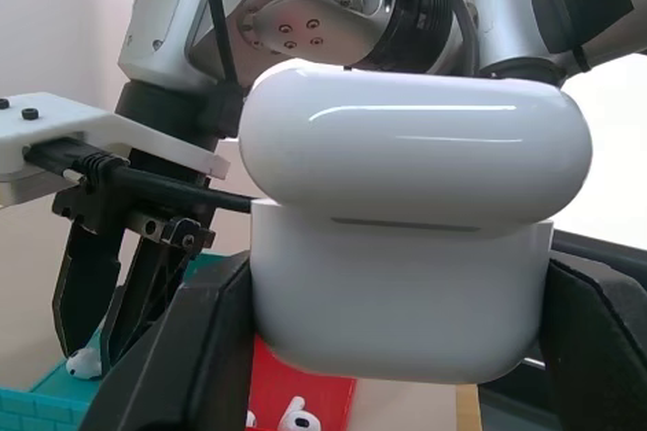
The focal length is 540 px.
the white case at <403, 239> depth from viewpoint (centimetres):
8
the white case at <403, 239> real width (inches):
2
